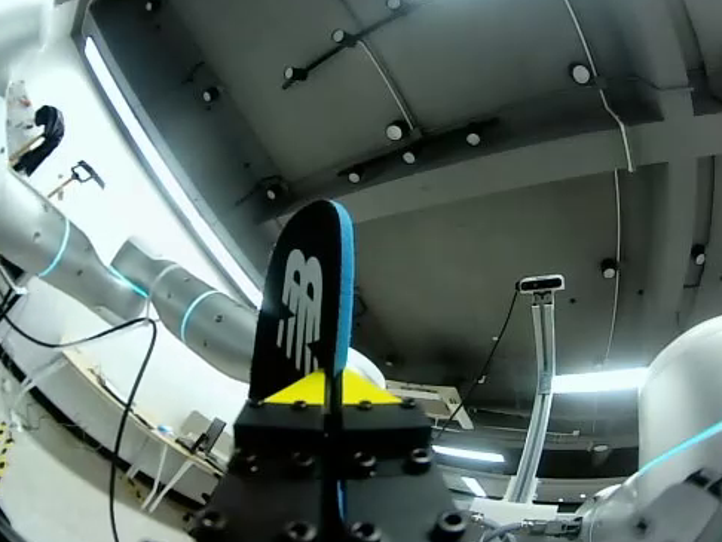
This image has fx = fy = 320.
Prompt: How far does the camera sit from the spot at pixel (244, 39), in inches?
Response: 80.5 in

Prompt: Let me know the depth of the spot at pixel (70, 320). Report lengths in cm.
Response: 180.5 cm

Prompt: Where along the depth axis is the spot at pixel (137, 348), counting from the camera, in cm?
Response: 230.3 cm

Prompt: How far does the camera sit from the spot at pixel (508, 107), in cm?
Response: 170.8 cm

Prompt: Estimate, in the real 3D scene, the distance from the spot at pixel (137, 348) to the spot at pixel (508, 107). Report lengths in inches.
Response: 141.8 in

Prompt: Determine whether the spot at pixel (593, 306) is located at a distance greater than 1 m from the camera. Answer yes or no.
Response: Yes

